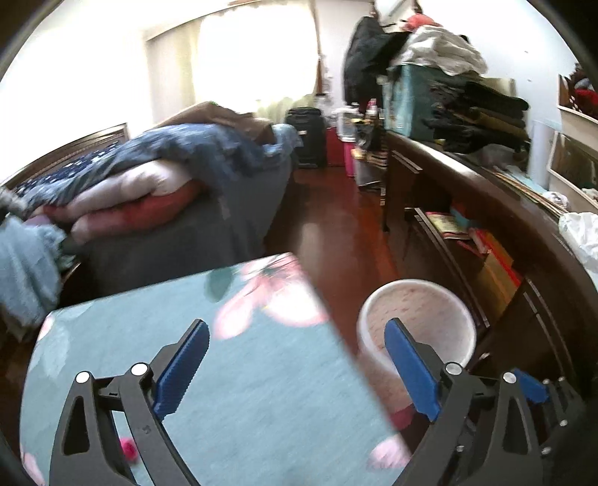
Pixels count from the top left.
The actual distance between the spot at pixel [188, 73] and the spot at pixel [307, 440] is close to twelve feet.
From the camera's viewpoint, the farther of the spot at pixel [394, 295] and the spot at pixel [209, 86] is the spot at pixel [209, 86].
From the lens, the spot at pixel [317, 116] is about seven feet away.
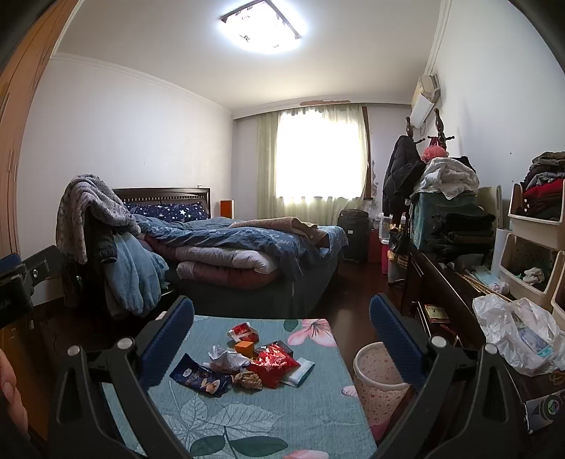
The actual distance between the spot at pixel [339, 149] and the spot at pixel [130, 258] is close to ten feet.
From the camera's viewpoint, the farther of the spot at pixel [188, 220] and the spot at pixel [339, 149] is the spot at pixel [339, 149].
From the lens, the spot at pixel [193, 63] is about six feet away.
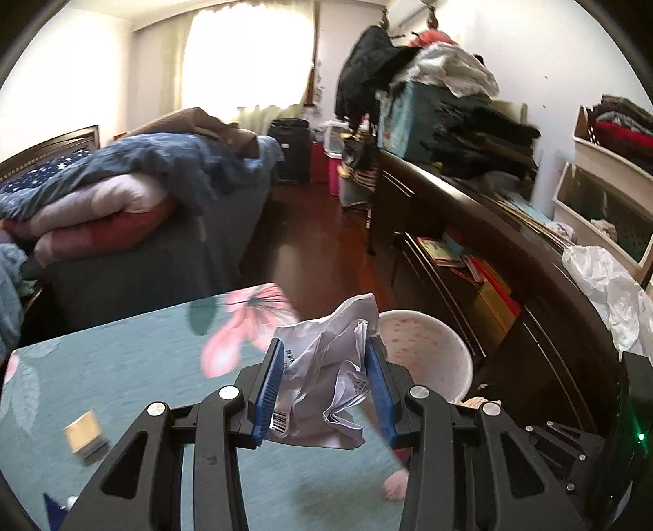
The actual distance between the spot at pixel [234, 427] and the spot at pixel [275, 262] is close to four feet.
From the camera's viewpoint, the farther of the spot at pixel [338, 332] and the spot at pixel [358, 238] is the spot at pixel [358, 238].
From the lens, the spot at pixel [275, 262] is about five feet away.
